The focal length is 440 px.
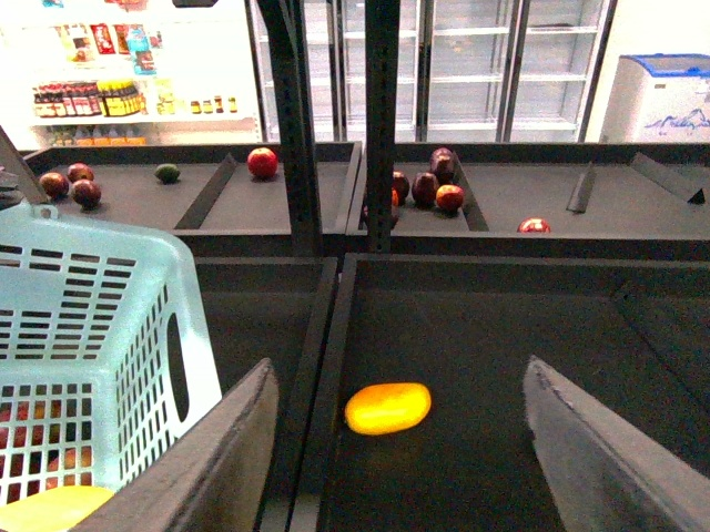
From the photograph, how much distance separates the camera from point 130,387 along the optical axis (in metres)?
0.448

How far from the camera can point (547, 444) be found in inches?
2.96

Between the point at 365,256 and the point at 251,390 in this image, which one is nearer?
the point at 251,390

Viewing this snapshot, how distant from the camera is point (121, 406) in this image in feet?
1.494

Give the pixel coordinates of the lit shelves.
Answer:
[110, 94]

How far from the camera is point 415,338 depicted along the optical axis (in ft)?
2.450

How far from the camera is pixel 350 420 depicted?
1.862 ft

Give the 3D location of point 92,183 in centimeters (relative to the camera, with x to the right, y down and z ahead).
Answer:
(-74.3, -25.0, 123.8)

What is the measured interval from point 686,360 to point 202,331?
70.7 cm

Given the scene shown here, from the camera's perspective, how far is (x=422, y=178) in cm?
119.3

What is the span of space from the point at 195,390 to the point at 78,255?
7.43 inches

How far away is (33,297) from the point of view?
0.402 metres

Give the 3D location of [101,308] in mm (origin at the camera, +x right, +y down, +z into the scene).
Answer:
(-260, 38, 450)

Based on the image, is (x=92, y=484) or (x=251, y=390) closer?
(x=251, y=390)

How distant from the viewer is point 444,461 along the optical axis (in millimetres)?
540

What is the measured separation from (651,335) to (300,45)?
75.5cm

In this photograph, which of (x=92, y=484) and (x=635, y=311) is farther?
(x=635, y=311)

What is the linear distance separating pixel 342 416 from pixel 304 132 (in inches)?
19.13
